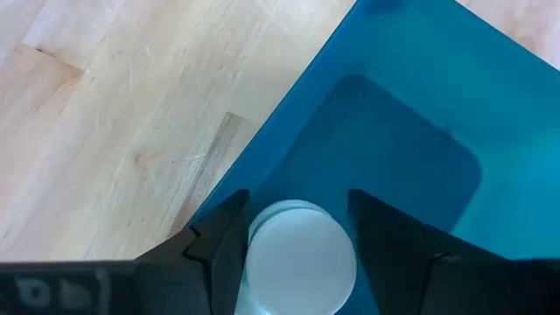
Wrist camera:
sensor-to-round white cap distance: 7.8 cm
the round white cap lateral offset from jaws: Left by 0.4 cm
